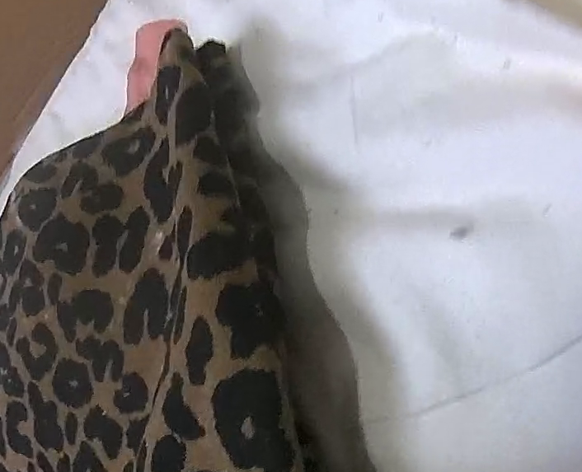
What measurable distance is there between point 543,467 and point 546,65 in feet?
0.279

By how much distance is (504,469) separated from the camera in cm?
11.5

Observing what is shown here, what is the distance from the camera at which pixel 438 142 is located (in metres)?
0.146

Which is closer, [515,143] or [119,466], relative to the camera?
[515,143]

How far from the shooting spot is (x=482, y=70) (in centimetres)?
13.9

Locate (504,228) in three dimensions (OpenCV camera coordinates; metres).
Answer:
(0.046, -0.003, 0.128)

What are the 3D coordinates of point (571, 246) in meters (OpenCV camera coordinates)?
(0.056, 0.000, 0.115)

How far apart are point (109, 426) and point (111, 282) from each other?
52 millimetres

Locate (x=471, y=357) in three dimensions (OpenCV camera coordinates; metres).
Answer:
(0.039, 0.025, 0.127)

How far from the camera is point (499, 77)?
13.5 cm

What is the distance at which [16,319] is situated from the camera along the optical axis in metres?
0.247

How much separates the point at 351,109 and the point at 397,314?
0.201 ft

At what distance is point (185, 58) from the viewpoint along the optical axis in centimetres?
19.9

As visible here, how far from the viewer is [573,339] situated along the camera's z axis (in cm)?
11.0

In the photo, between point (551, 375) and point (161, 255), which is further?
point (161, 255)

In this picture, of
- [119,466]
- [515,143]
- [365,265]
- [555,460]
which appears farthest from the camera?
[119,466]

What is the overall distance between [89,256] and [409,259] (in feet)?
0.429

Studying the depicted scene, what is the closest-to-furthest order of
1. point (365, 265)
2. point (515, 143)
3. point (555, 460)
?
point (555, 460) < point (515, 143) < point (365, 265)

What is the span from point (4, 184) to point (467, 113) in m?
0.379

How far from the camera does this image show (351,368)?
0.498 feet

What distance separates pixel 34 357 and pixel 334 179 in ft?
0.479

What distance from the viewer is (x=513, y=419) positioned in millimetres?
116

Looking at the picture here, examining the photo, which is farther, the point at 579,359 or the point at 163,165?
the point at 163,165
